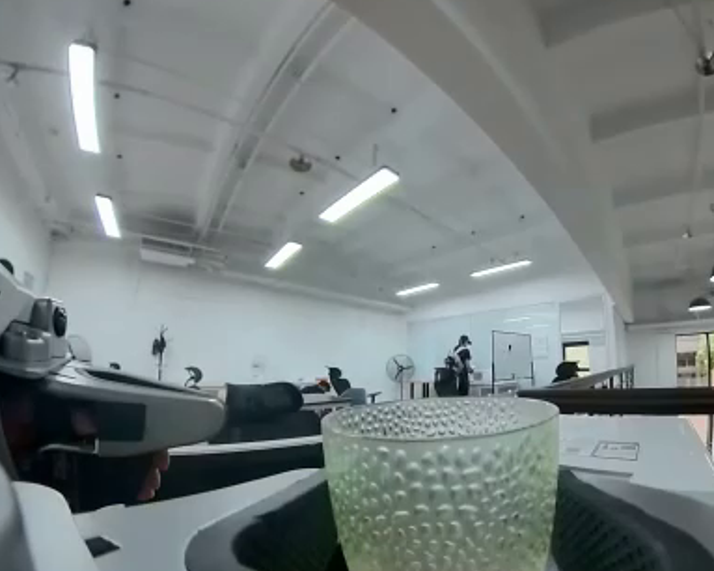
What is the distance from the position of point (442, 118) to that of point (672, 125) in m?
3.041

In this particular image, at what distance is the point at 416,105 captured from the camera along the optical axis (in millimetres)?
3065

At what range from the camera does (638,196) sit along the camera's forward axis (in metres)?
3.275

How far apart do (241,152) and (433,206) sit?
3.221m

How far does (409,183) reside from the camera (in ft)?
14.882

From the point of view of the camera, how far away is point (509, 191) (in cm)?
427.0

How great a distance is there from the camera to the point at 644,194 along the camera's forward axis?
319.0 cm

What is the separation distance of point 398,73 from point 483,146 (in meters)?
1.545

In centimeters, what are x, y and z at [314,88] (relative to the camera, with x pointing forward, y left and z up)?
(298.5, 56.7, 215.7)

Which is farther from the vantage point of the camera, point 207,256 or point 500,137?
point 207,256

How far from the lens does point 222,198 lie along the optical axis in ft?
15.571

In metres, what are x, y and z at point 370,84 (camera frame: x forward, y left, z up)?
(2.881, -0.029, 2.178)

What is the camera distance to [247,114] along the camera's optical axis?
3.063 meters

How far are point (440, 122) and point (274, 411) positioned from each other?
11.622ft

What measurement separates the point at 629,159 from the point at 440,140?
2805mm

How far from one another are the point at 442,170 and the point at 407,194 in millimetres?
875

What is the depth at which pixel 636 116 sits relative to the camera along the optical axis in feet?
7.263

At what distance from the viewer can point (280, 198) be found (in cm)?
511.7

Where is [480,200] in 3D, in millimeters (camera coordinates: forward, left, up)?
(4690, -2105, 1587)
